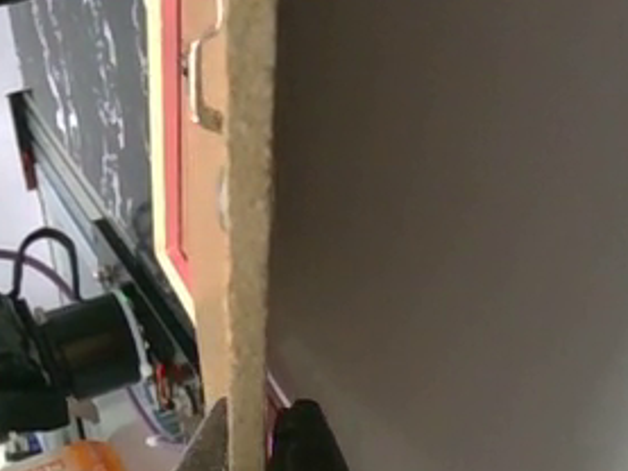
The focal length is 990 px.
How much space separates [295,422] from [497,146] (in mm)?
138

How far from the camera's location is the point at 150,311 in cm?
62.2

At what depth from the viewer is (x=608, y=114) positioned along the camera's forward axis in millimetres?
210

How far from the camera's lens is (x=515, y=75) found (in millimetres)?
234

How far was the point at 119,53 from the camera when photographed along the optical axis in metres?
0.534

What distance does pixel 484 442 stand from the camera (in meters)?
0.296

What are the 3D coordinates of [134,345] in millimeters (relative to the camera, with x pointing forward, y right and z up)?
(615, -112, -70)

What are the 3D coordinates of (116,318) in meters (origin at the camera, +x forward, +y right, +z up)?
(0.616, -0.124, -0.052)

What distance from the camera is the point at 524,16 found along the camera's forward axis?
8.88 inches

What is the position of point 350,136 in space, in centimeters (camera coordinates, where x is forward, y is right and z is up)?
(31.7, 1.2, 3.1)

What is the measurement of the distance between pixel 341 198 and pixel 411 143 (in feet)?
0.183

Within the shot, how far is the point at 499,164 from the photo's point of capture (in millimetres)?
250

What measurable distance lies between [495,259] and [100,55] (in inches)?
14.35

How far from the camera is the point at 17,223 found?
90.8 cm

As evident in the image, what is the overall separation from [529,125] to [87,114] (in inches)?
17.83

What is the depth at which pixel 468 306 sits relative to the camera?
0.925ft
